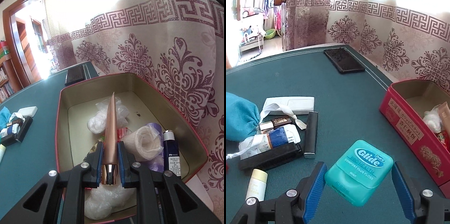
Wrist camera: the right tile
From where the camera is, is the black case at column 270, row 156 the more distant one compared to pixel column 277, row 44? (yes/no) no
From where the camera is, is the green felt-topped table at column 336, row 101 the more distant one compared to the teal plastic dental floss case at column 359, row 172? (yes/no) yes
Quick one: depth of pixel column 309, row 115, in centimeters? Pixel column 309, row 115 sits about 24.6 centimeters away.
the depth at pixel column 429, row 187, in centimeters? About 17.6 centimeters.
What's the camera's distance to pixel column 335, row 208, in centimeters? Somewhere near 15.7 centimeters.
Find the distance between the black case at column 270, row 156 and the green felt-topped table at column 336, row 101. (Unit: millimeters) It comes to 172 millimeters.
